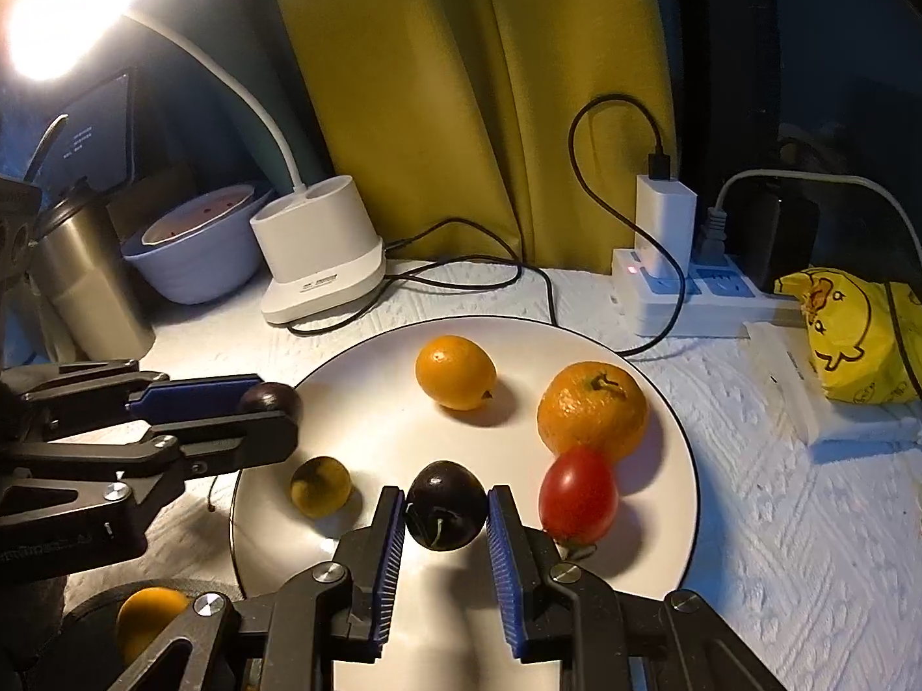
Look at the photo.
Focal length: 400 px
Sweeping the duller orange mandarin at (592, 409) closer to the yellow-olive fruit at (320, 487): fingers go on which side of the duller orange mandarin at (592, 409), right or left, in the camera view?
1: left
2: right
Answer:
2: right
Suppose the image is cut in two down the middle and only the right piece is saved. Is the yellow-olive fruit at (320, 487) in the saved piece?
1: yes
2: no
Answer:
2: no
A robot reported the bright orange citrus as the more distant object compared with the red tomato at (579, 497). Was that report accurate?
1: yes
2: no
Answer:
1: yes
